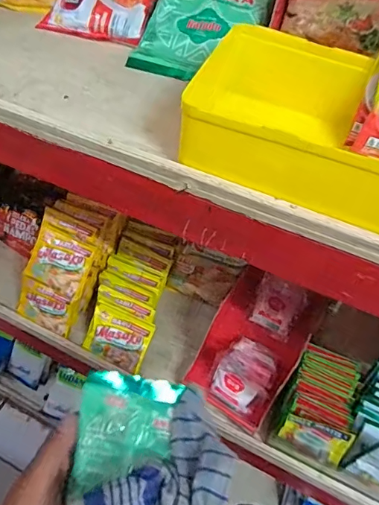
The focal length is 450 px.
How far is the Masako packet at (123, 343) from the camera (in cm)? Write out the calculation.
Opposite edges: (88, 326), (148, 349)
Actual span: about 8.9 cm
Apparent span = sqrt((148 - 88)^2 + (349 - 326)^2) = 64 px
Depth = focal length * actual span / apparent span = 450 * 8.9 / 64 = 62.6 cm
